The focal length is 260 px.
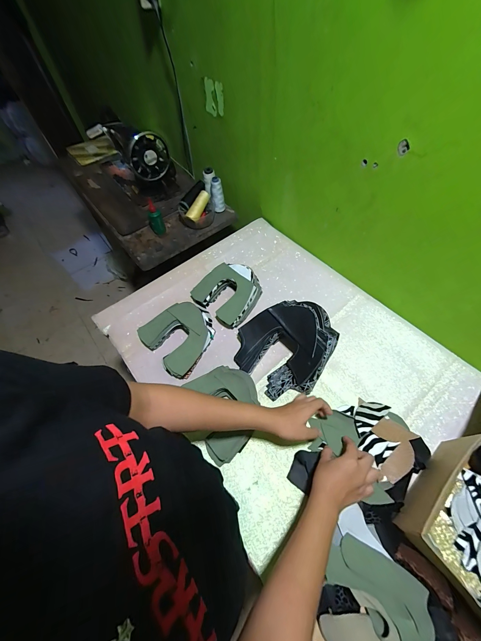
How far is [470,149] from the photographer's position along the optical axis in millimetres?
392

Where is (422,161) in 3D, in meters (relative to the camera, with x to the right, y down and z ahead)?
(0.306, -0.269, 0.435)

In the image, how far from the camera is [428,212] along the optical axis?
0.49m

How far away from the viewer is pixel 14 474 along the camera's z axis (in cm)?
14.9

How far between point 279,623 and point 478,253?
63.0cm

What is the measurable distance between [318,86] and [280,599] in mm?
793

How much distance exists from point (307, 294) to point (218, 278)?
245 millimetres

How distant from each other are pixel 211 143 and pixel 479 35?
0.76 metres

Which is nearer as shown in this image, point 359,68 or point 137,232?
point 359,68

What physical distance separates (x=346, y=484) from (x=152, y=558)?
33.1cm

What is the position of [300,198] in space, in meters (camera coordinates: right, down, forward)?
(0.165, -0.338, 0.713)

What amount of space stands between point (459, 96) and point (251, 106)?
0.50 meters

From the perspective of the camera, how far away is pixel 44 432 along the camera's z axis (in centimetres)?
17.2

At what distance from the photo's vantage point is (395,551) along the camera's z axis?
41.1 centimetres

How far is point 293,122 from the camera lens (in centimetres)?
59.1

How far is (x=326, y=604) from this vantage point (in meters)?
0.38

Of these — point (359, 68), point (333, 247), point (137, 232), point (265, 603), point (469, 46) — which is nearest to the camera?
point (265, 603)

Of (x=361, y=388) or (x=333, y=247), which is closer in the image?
(x=361, y=388)

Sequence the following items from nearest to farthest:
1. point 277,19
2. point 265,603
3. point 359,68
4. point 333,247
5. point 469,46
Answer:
point 265,603, point 469,46, point 359,68, point 277,19, point 333,247

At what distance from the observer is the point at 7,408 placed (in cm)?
16.3

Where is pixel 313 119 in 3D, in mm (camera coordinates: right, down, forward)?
(154, -423, 543)

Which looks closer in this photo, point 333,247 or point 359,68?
point 359,68

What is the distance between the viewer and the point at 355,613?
0.37 m
